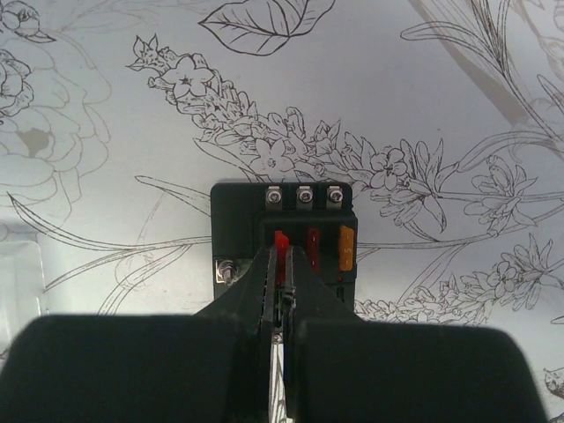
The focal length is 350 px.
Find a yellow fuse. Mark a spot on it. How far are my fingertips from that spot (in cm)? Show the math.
Where the fingertips would meet: at (271, 255), depth ≈ 14.9 cm
Yellow fuse: at (347, 233), depth ≈ 16.0 cm
Forward = object depth - fingertip depth = 16.0 - 14.9 = 1.1 cm
Right of the fingertips ≈ 3.5 cm
Down from the fingertips ≈ -0.9 cm
Straight-line distance = √(forward² + right² + down²) = √(1.1² + 3.5² + (-0.9)²) = 3.8 cm
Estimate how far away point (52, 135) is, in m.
0.153
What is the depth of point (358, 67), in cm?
16.9
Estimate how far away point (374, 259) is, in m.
0.189
